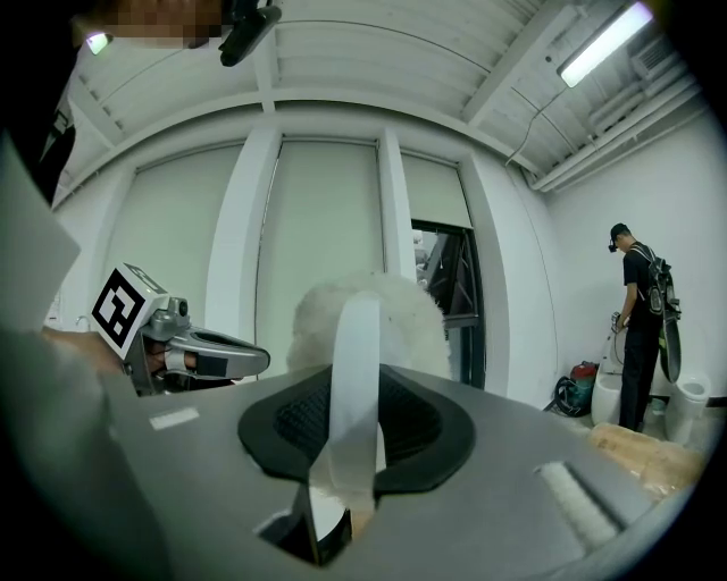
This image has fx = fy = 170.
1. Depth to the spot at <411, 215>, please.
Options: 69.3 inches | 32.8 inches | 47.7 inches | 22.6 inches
47.7 inches
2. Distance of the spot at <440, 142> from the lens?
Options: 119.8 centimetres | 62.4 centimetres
119.8 centimetres
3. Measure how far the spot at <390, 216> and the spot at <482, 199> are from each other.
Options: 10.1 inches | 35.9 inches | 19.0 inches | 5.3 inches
35.9 inches
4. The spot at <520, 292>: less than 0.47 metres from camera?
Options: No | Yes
No
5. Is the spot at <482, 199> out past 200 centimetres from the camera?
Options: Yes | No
No
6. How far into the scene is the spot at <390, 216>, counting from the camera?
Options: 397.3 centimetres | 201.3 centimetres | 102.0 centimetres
102.0 centimetres
